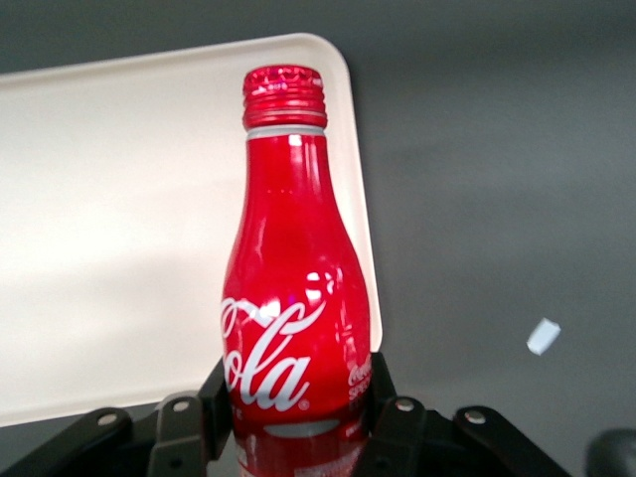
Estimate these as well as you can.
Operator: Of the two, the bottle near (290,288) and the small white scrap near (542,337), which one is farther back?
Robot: The small white scrap
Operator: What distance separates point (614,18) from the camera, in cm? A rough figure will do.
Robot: 29 centimeters
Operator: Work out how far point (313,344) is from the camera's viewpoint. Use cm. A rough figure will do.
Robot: 11 centimeters
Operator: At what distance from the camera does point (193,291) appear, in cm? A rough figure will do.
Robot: 31 centimeters
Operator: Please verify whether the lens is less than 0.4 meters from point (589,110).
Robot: Yes
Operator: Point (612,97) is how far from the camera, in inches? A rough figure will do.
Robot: 12 inches
